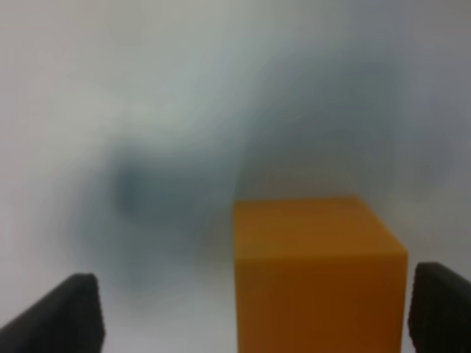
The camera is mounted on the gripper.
> From the wrist camera, does the orange block show up left or right of the gripper?
right
